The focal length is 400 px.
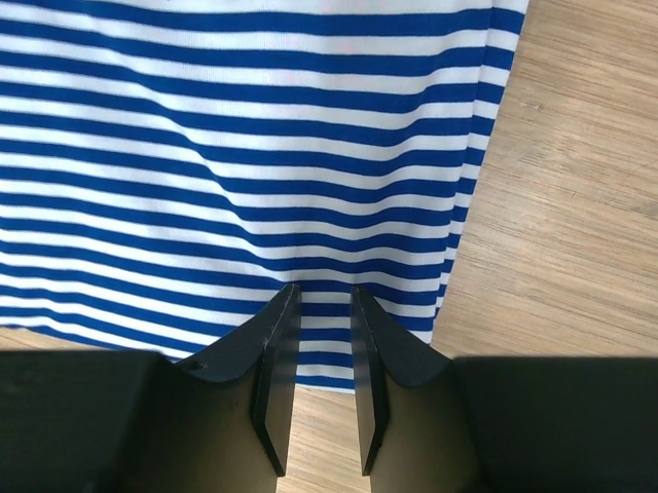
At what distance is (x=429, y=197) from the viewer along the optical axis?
134 millimetres

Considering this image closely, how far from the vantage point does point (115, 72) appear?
0.138 metres

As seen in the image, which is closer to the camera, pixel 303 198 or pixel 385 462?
pixel 385 462

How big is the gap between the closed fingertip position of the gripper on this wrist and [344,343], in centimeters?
2.5

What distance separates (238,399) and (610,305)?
14.6cm

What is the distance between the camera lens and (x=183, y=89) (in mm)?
135

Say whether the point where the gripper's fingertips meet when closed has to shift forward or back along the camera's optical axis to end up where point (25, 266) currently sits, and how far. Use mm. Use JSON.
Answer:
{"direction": "forward", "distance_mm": 19}

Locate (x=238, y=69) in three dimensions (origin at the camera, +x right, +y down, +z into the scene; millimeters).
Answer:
(-30, -57, 130)

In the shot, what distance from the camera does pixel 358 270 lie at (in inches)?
5.80

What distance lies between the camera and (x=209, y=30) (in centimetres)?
12.7

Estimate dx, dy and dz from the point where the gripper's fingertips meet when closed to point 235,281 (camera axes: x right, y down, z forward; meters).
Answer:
(-0.035, -0.004, 0.010)

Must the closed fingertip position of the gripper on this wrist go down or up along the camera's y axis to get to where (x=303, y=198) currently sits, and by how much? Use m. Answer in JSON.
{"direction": "up", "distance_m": 0.034}

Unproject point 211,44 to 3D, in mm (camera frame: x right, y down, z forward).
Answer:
(-38, -65, 129)

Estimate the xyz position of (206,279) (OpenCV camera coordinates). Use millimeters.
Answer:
(-50, 13, 160)

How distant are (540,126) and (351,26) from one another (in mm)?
68

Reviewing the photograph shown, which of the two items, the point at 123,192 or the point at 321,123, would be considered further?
the point at 123,192

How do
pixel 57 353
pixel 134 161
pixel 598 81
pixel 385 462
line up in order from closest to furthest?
pixel 57 353
pixel 385 462
pixel 598 81
pixel 134 161

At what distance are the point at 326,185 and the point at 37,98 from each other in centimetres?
11.0

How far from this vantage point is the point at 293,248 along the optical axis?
0.147 meters

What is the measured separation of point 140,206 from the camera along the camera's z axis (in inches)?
6.04

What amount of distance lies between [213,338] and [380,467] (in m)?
0.111

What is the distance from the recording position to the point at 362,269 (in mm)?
147

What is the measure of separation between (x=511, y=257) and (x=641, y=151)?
0.051 metres

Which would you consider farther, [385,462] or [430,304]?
[430,304]

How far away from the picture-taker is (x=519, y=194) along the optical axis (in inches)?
5.40

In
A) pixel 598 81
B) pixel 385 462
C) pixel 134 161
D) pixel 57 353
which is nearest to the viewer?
pixel 57 353

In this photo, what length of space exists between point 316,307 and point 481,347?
67 millimetres
